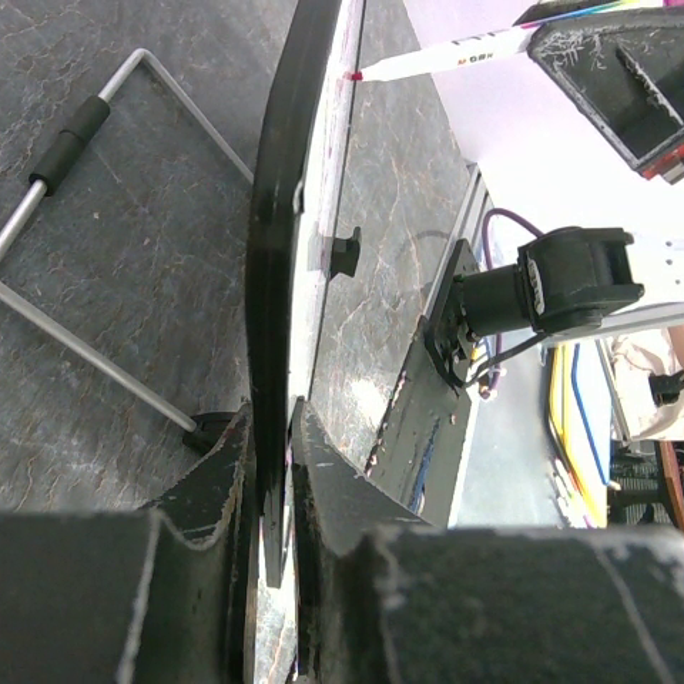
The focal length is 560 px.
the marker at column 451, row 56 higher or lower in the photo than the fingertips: Higher.
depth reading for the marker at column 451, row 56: 22.5 cm.
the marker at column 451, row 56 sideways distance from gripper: Right: 7.1 cm.
